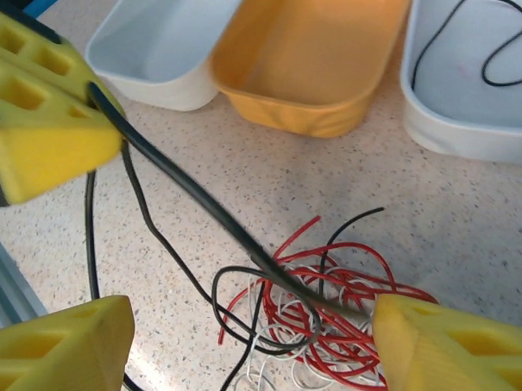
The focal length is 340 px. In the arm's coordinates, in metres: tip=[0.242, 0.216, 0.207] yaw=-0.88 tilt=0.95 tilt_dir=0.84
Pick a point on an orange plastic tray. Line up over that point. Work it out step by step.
Orange plastic tray: at (315, 46)
Going straight down, the gripper lands at: (303, 342)
Gap right in the picture ~ 0.039 m
Gap up in the picture ~ 0.306 m
Picture right, in the arm's axes = (cos(yaw), sin(yaw)) = (cos(-0.88), sin(-0.88)) = (0.637, -0.771)
Picture up, in the arm's axes = (-sin(yaw), cos(yaw)) = (0.771, 0.637)
Move = gap right * picture right + gap up * picture up = 0.039 * (0.637, -0.771) + 0.306 * (0.771, 0.637) = (0.261, 0.165) m
Goal = tip + move = (0.242, 0.216) + (0.261, 0.165) = (0.503, 0.381) m
Length of the move = sqrt(0.261**2 + 0.165**2) = 0.309 m
Lined up to begin with (within 0.02 m)? 0.309 >= 0.02, so no
